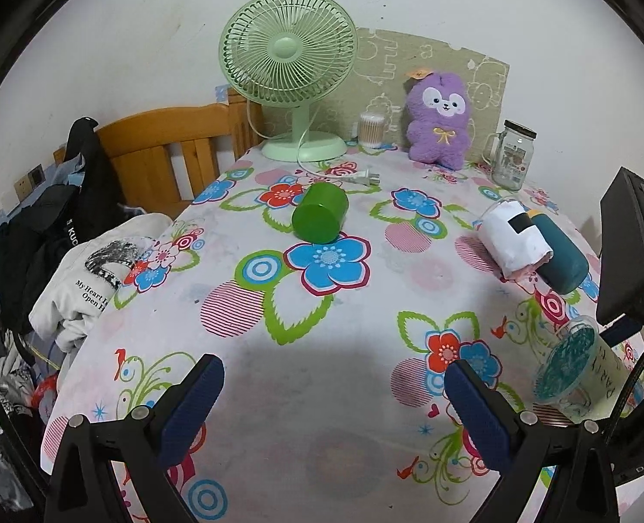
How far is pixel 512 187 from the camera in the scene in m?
0.43

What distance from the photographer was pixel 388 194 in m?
0.37

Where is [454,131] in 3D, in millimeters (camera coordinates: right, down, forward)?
(259, -265, 436)

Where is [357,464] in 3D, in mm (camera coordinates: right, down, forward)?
(20, 120, 123)

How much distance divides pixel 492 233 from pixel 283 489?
0.29 m

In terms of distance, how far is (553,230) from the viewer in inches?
9.21

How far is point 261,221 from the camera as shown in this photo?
0.31 m

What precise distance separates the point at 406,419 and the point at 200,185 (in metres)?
0.75

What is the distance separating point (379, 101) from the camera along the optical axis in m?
0.52

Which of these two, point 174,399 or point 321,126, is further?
point 321,126

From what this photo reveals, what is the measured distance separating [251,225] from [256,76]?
253 millimetres

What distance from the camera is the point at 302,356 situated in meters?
0.18

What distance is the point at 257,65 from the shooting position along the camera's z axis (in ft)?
1.05

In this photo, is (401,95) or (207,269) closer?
(207,269)

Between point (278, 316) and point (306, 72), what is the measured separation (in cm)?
35.9

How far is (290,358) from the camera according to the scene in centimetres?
18.1

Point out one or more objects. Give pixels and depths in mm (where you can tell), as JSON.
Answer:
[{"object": "cotton swab box", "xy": [372, 130], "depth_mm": 520}, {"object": "glass jar", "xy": [511, 155]}, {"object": "green fan", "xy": [289, 79], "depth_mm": 338}, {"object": "teal cup", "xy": [561, 256]}, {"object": "flowered tablecloth", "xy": [312, 403], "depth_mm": 155}, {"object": "white-wrapped cup", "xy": [513, 239], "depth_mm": 217}]

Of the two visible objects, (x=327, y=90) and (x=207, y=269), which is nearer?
(x=207, y=269)
